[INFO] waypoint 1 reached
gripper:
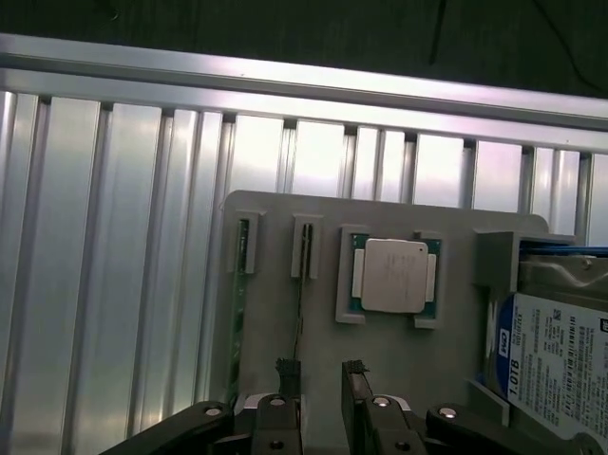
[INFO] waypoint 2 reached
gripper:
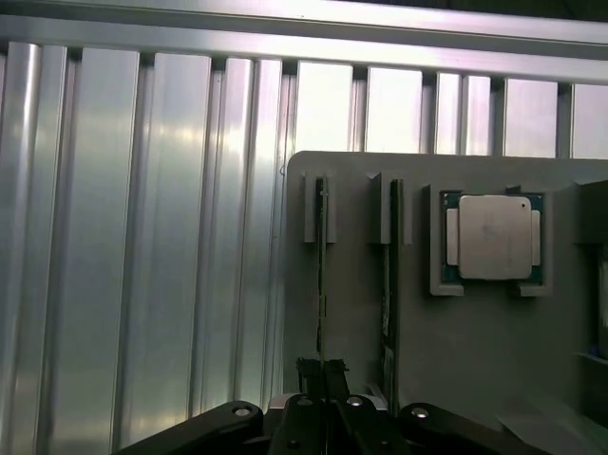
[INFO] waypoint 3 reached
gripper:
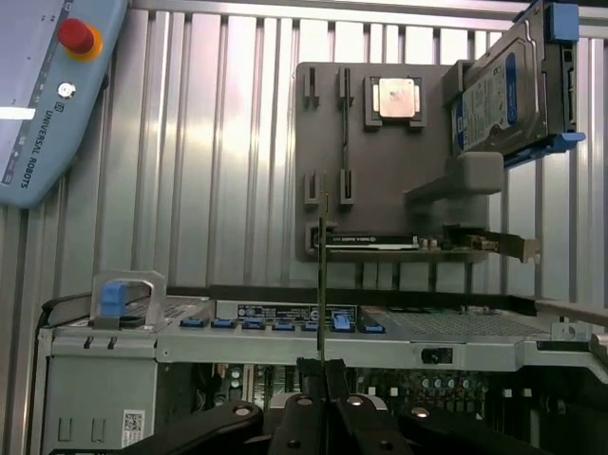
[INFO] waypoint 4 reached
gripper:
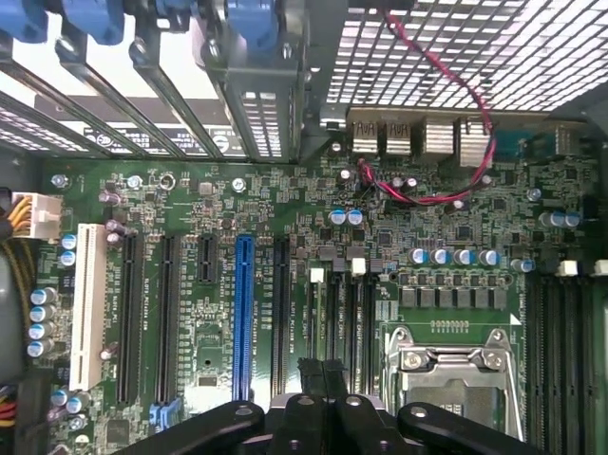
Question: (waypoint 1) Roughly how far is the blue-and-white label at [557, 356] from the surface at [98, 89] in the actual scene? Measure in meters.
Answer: 0.298

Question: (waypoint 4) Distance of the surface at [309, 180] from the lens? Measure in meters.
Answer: 0.215

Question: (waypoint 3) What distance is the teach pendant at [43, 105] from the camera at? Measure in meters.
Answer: 0.364

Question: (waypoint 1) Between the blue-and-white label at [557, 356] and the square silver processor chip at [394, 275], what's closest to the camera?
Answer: blue-and-white label

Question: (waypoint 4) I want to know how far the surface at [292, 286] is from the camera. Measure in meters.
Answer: 0.211

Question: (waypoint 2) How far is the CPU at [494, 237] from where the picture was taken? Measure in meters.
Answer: 0.189

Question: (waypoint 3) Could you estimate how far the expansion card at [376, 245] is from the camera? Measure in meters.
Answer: 0.323

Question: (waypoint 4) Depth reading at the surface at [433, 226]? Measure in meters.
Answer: 0.216

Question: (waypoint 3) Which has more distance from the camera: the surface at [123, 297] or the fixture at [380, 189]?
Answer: fixture at [380, 189]

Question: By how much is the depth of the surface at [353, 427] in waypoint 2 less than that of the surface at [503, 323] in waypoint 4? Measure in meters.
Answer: 0.122

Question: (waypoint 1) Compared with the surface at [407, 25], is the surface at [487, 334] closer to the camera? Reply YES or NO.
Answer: YES

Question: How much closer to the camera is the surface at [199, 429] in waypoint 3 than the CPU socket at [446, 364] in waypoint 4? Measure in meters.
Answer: 0.116

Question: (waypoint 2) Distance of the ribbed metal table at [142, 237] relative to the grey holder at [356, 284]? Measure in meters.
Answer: 0.119

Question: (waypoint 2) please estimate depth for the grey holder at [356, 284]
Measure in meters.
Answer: 0.198

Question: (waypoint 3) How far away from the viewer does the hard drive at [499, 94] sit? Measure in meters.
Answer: 0.311

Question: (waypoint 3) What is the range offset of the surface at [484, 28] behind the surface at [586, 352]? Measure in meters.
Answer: 0.172

